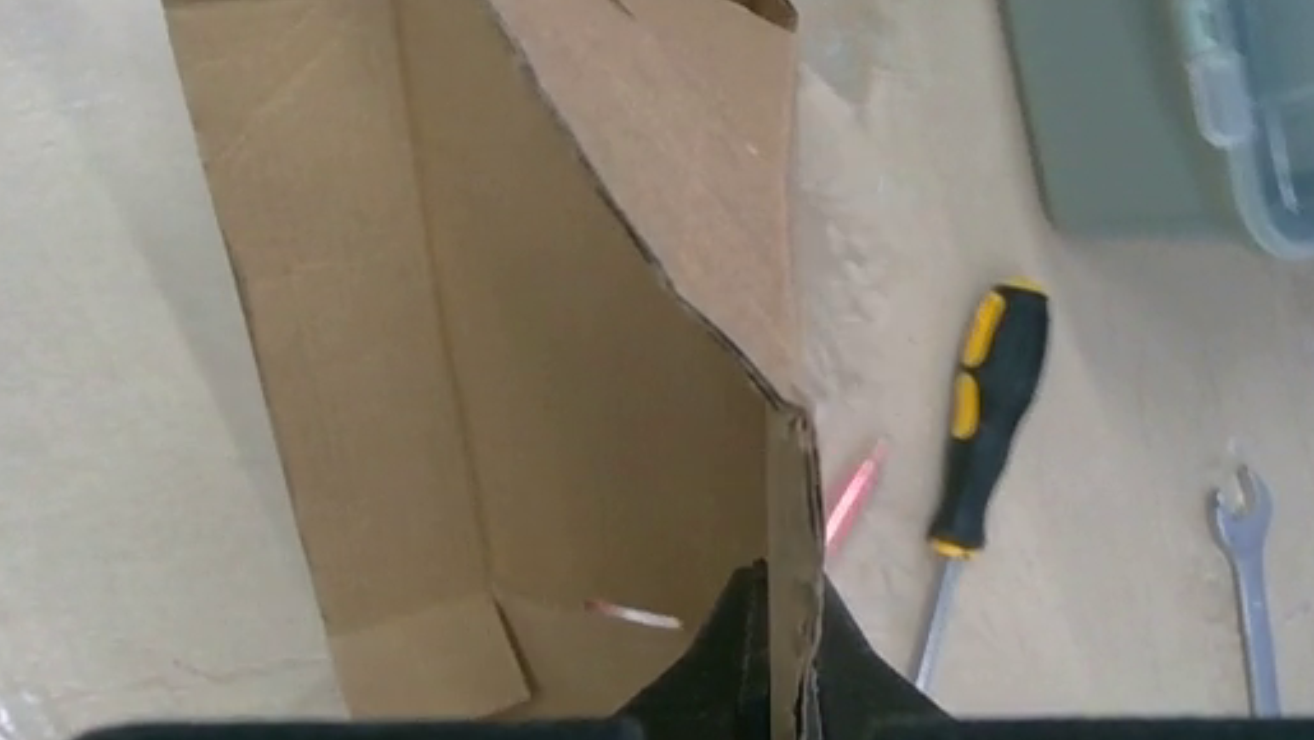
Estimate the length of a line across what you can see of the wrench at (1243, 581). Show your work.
Real size ≈ 10.0 cm
Edges: (1239, 468), (1248, 692)
Size in the image = sqrt((1248 - 1239)^2 + (692 - 468)^2) = 224 px
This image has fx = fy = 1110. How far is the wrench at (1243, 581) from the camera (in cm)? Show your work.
Distance = focal length * real size / size in the image = 1110 * 10.0 / 224 = 49.6 cm
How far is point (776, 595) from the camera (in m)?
0.12
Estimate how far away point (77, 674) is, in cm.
28.1
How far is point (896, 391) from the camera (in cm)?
40.3
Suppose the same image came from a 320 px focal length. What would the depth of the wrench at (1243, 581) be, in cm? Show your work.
Distance = focal length * real size / size in the image = 320 * 10.0 / 224 = 14.3 cm
